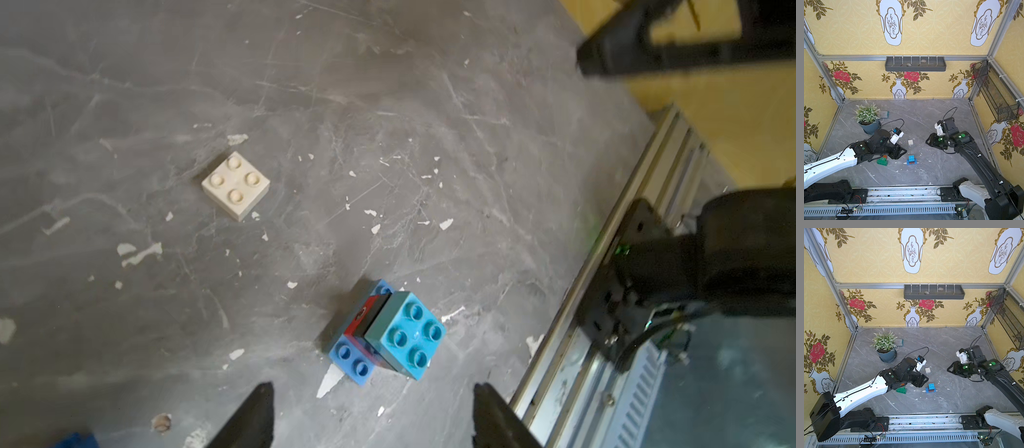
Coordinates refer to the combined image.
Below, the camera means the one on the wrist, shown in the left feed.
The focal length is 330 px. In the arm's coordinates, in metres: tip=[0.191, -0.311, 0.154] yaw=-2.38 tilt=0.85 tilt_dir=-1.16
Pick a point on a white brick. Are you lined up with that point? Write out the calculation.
White brick: at (234, 185)
Where the gripper would land if lowered straight down: (292, 361)
Offset right in the image ≈ -0.049 m
Offset up in the image ≈ 0.107 m
Image right, in the arm's axes = (cos(yaw), sin(yaw)) = (cos(-2.38), sin(-2.38)) = (-0.724, -0.690)
Image up, in the arm's axes = (-sin(yaw), cos(yaw)) = (0.690, -0.724)
Move = offset right * image right + offset up * image up = -0.049 * (-0.724, -0.690) + 0.107 * (0.690, -0.724) = (0.109, -0.044) m
Goal = tip + move = (0.191, -0.311) + (0.109, -0.044) = (0.300, -0.355) m
Length of the move = sqrt(0.109^2 + (-0.044)^2) = 0.118 m
Lined up (within 0.02 m)? 0.118 >= 0.02, so no
